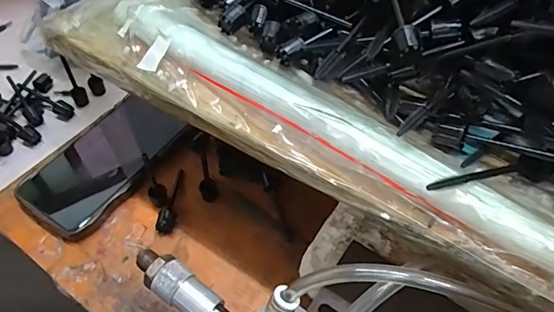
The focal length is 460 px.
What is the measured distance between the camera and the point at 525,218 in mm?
206

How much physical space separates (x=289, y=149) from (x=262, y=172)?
14.6 cm

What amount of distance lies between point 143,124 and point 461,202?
0.41 metres

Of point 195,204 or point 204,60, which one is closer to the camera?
point 204,60

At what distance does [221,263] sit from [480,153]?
20.9 cm

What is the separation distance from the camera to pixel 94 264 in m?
0.35

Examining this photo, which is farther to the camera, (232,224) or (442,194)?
(232,224)

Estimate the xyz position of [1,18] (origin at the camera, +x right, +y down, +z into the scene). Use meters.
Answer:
(-0.324, -0.162, 0.532)

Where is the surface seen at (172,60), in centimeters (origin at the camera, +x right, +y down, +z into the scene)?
(-6.6, -6.1, 28.8)

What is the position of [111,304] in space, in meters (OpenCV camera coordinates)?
(-0.124, 0.111, 0.337)

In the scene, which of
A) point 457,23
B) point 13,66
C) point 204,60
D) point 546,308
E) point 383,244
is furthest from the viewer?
point 13,66

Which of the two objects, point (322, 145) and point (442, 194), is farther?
point (322, 145)

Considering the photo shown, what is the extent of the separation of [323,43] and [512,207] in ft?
0.46

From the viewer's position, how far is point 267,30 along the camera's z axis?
0.28m

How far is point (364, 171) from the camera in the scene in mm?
235

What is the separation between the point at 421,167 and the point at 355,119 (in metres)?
0.04

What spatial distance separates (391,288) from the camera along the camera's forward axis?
229mm

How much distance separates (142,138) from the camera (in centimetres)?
55.0

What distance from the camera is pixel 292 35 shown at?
27.7cm

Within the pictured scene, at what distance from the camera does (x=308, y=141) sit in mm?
248

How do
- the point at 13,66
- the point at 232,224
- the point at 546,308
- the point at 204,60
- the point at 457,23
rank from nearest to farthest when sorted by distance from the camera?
1. the point at 546,308
2. the point at 457,23
3. the point at 204,60
4. the point at 232,224
5. the point at 13,66

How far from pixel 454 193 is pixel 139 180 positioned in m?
0.27

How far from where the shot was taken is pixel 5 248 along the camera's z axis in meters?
1.14
